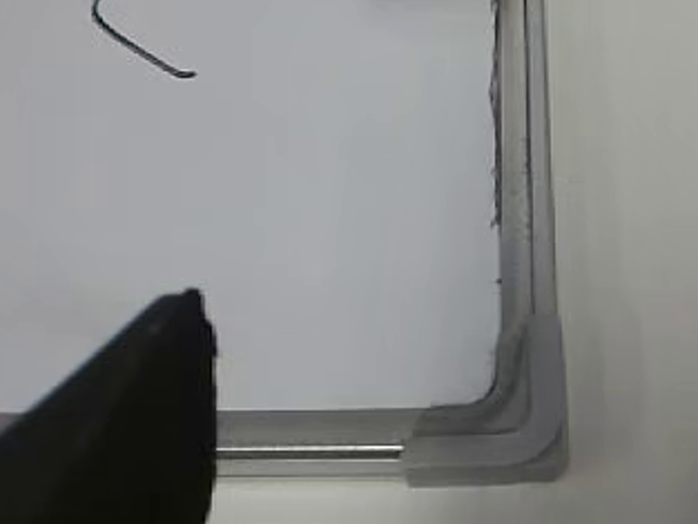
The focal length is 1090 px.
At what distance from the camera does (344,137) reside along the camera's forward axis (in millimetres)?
391

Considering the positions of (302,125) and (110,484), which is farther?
(302,125)

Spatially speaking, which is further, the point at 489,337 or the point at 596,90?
the point at 596,90

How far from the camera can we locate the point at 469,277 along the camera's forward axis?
357 millimetres

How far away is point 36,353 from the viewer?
1.209 feet

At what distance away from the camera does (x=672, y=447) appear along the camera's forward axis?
0.33m

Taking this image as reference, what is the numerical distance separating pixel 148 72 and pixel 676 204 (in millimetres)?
202

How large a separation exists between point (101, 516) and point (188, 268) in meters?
0.28

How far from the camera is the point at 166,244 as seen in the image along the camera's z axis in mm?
381

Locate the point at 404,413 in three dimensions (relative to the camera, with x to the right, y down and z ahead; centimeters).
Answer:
(1.7, 4.5, 33.5)

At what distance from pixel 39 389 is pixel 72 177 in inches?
3.09

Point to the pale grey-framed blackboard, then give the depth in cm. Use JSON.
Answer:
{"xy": [522, 150], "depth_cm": 37.5}

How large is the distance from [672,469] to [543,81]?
0.475ft

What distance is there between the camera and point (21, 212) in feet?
1.30

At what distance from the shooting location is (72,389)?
0.330 feet

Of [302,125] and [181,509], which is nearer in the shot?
[181,509]

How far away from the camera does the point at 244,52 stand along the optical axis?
0.42 metres

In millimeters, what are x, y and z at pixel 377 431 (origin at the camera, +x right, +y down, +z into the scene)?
(9, 49, 332)
